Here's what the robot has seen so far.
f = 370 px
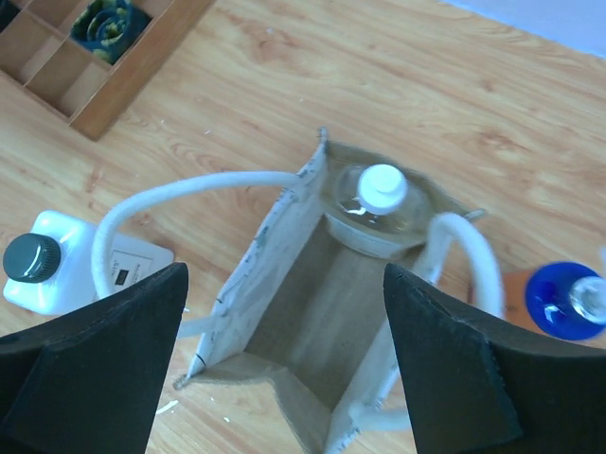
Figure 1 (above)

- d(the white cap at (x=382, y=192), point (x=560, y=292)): 142 mm
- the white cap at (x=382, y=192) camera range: 228 mm
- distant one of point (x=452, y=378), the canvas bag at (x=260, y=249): The canvas bag at (x=260, y=249)
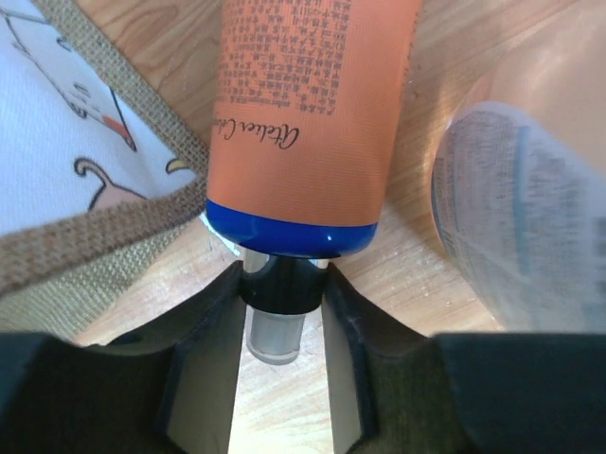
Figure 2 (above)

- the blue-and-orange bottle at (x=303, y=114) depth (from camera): 97 mm
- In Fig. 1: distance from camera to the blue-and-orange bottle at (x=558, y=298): 247 mm
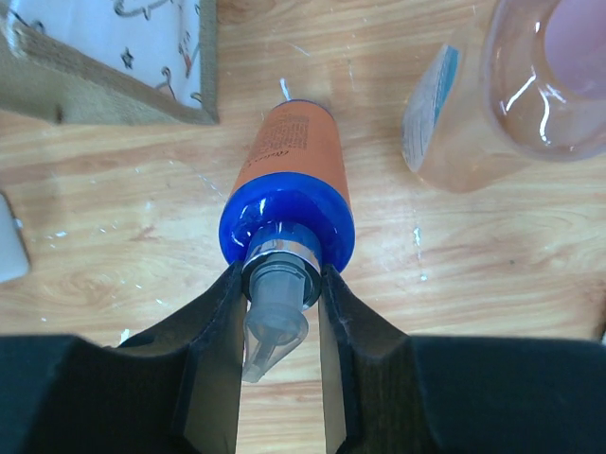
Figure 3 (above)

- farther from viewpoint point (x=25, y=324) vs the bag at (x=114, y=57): Point (x=25, y=324)
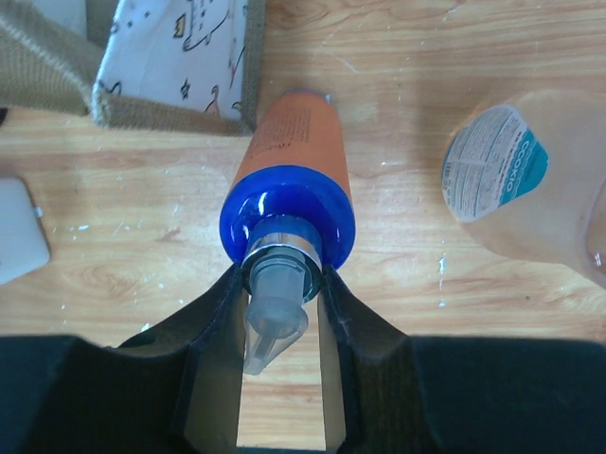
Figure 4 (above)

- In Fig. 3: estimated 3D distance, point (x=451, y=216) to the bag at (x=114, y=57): 235 mm
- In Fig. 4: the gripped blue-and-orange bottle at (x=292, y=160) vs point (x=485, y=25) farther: Point (x=485, y=25)
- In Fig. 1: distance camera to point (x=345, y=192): 277 mm
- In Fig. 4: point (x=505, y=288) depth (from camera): 283 mm
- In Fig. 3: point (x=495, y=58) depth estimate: 110 mm
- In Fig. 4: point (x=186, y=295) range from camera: 308 mm
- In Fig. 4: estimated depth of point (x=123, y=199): 293 mm
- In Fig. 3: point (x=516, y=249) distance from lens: 269 mm
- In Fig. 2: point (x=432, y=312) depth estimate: 153 mm
